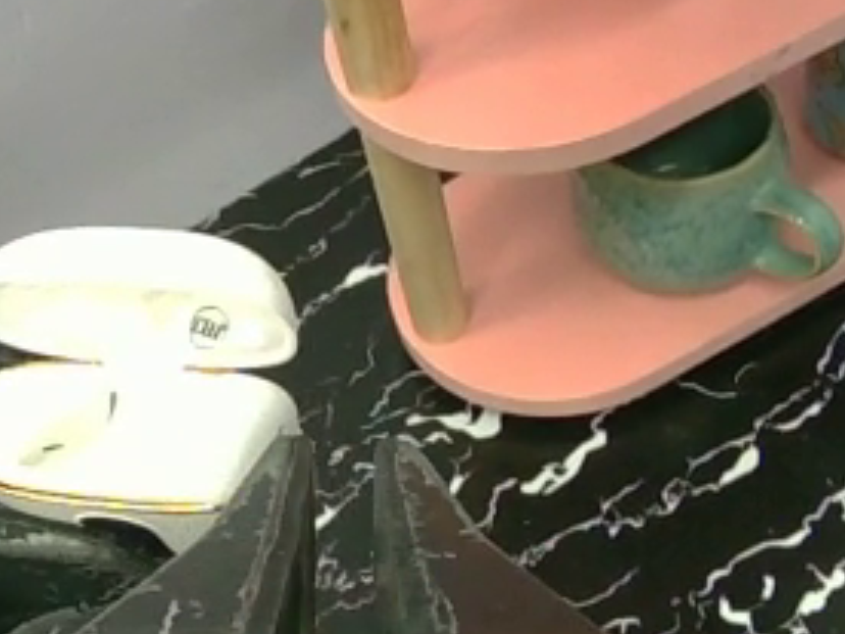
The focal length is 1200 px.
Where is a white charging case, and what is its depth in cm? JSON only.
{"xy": [142, 418], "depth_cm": 17.6}
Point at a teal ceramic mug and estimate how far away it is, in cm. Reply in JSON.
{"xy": [693, 209], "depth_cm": 55.5}
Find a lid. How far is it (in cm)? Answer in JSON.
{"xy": [157, 295], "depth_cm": 17.8}
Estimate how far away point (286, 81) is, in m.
0.788
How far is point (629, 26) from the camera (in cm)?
50.1
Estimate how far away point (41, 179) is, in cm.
73.3
